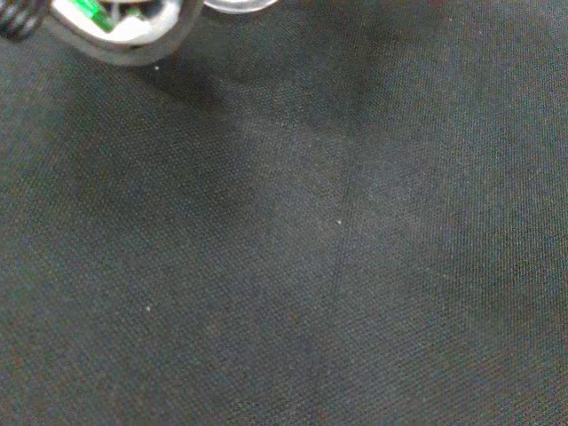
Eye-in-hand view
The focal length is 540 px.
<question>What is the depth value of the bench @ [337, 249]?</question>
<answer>11.3 cm</answer>
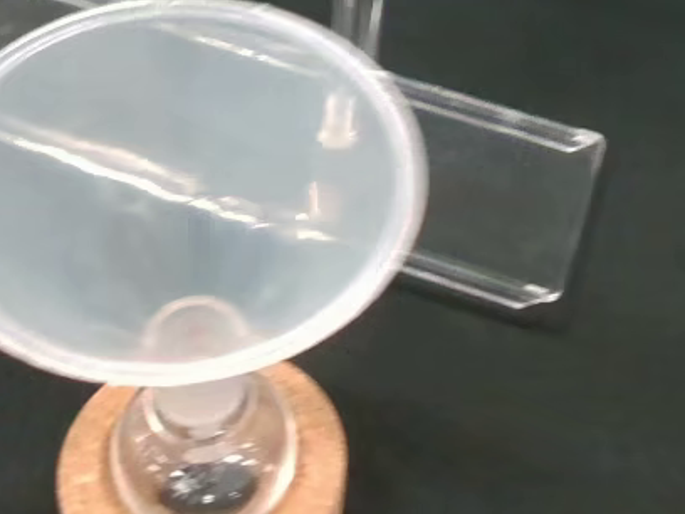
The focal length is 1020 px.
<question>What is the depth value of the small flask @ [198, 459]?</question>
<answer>27.5 cm</answer>
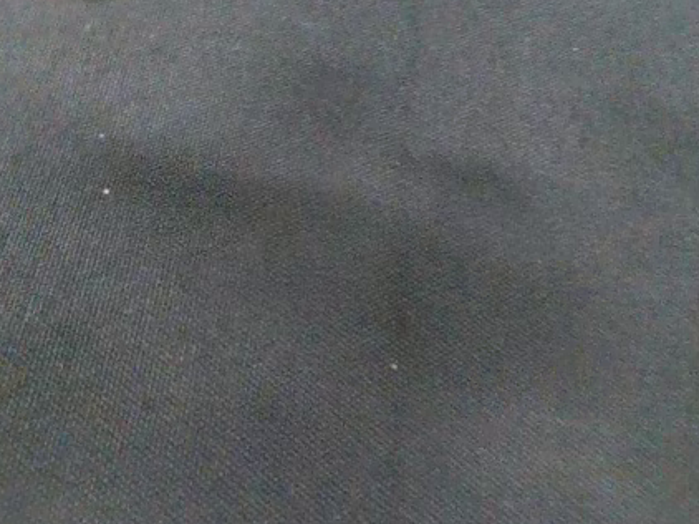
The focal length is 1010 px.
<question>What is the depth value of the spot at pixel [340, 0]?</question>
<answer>19.1 cm</answer>
